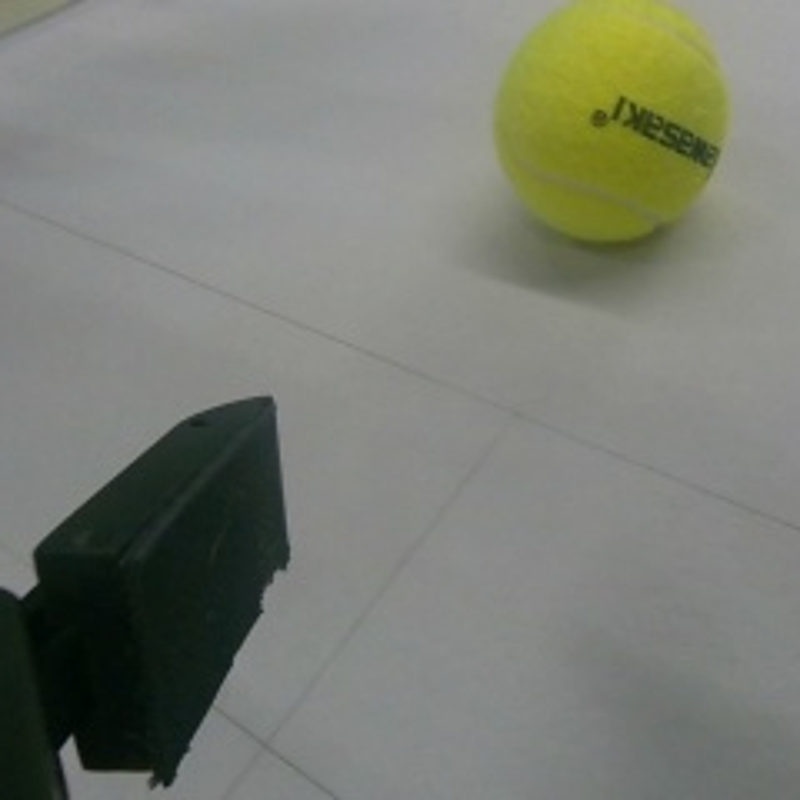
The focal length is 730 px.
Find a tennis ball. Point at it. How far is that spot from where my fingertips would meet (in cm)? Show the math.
Where the fingertips would meet: pixel (562, 441), depth ≈ 11.2 cm
Tennis ball: pixel (611, 98), depth ≈ 18.0 cm
Ahead = object depth − fingertip depth = 18.0 − 11.2 = 6.8 cm
Right of the fingertips ≈ 1.8 cm
Down from the fingertips ≈ -8.2 cm
Distance = √(ahead² + right² + down²) = √(6.8² + 1.8² + (-8.2)²) = 10.8 cm
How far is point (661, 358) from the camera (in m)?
0.194
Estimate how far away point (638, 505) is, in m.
0.165
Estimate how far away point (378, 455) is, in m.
0.181
